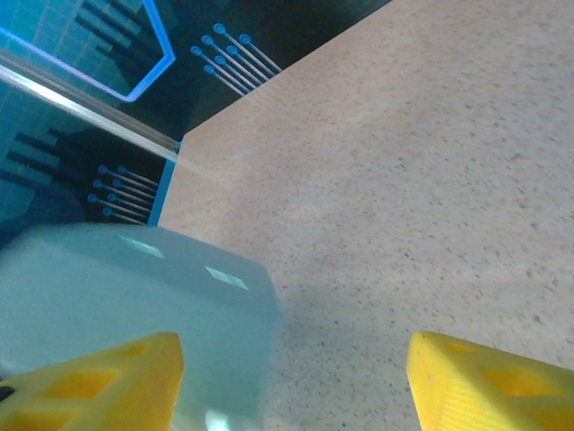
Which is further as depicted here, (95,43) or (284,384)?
(95,43)

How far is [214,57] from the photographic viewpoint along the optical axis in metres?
0.622

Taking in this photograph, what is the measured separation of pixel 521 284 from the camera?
25.1 centimetres

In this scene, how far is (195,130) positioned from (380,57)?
0.509m

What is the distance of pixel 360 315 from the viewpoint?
338mm

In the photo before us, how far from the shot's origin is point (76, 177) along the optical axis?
2.556 ft

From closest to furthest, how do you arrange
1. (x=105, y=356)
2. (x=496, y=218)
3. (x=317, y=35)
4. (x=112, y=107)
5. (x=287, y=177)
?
(x=105, y=356)
(x=496, y=218)
(x=287, y=177)
(x=317, y=35)
(x=112, y=107)

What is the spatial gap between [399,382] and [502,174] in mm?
191

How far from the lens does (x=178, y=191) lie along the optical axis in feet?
2.546

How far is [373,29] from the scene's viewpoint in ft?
1.568

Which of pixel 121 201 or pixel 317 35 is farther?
pixel 121 201

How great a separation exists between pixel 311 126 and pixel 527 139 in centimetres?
28.1

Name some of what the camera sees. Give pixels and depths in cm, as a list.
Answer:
- box [143,305]: 12.5 cm

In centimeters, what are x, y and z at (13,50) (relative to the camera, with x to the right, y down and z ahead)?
(-54.2, -33.2, 68.8)

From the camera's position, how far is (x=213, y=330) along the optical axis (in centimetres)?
13.1

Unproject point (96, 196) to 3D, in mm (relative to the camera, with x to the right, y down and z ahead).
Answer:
(-442, -53, 803)

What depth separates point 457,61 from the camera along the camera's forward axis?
35.9 cm

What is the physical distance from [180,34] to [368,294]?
1.725 ft
